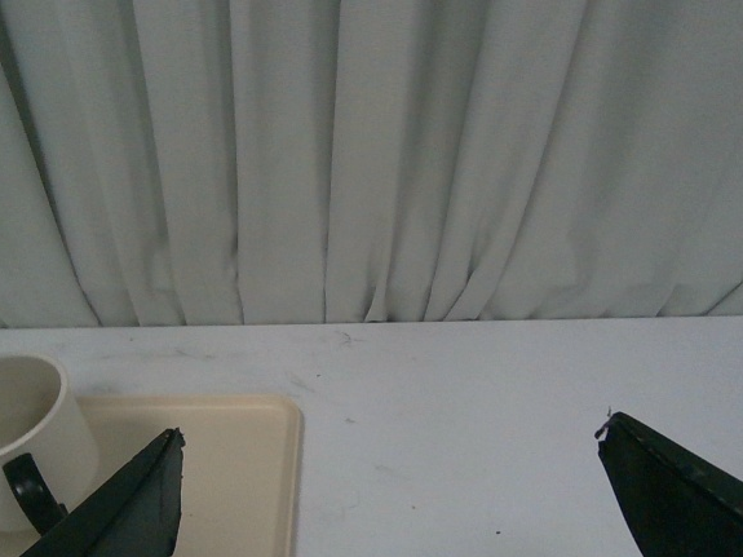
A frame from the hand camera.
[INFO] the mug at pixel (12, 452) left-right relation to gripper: left
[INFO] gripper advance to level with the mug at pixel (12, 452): 156 mm
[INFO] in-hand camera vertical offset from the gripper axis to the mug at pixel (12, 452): down by 164 mm
